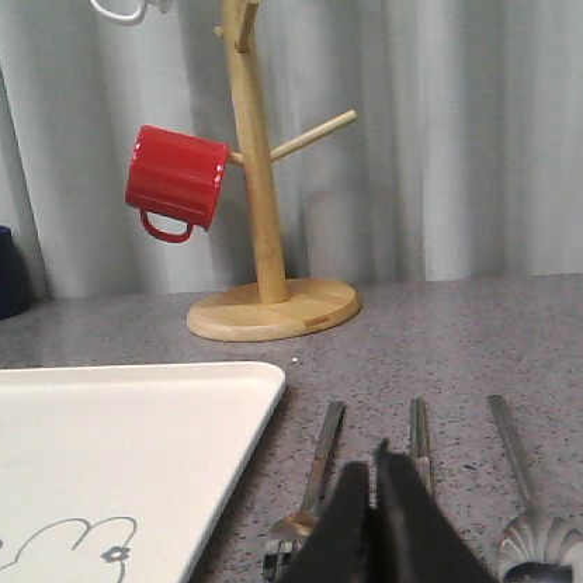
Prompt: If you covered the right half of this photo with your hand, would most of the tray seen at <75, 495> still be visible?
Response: yes

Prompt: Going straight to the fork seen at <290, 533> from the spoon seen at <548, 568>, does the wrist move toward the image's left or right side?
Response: left

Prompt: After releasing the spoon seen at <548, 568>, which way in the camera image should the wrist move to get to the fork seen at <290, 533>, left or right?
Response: left

